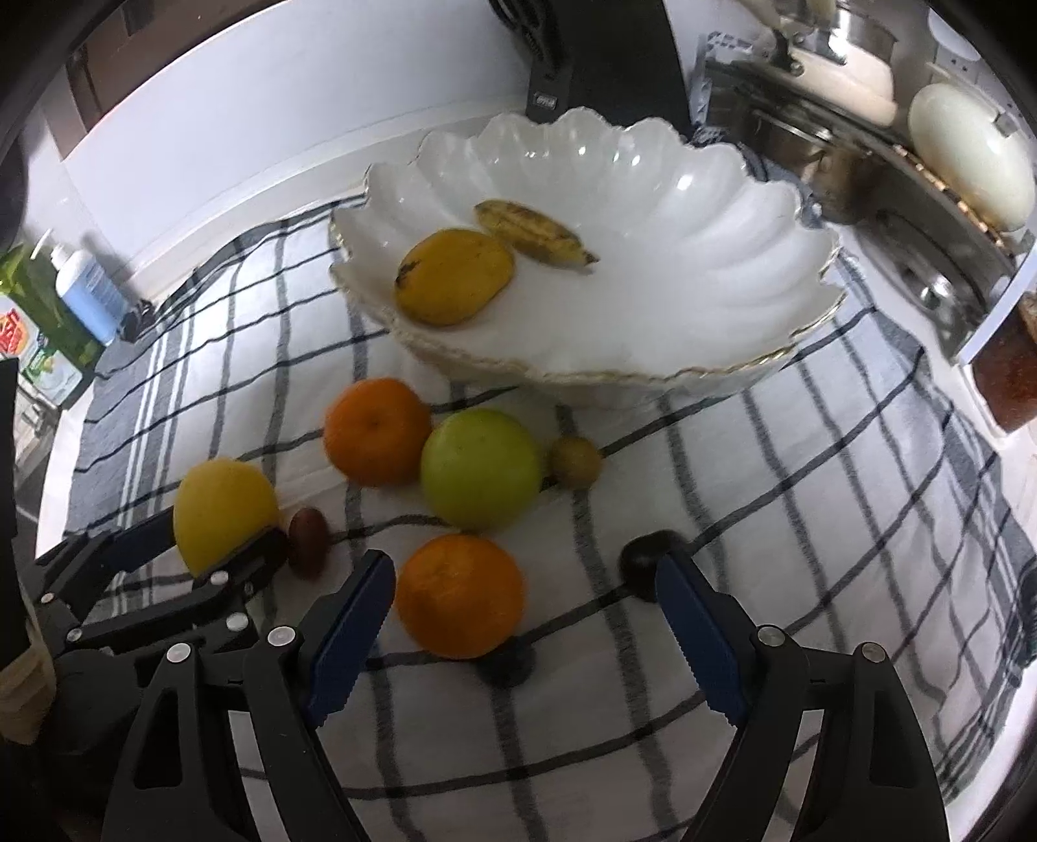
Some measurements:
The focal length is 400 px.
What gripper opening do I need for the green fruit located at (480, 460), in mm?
44 mm
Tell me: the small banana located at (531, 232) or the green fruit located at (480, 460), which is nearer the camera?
the green fruit
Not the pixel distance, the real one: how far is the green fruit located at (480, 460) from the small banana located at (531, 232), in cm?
15 cm
